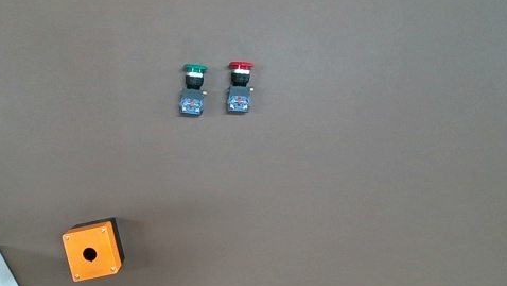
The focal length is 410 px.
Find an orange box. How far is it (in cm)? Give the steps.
Location: (93, 249)
Edge pixels: (87, 223), (100, 277)
Size in the image = √((100 - 87)² + (277 - 223)²) = 56 px
Real size ≈ 8.7 cm
Depth = focal length × real size / size in the image = 410 × 8.7 / 56 = 63.7 cm
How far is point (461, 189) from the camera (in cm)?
68.7
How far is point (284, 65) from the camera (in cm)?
66.7
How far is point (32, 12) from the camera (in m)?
0.66
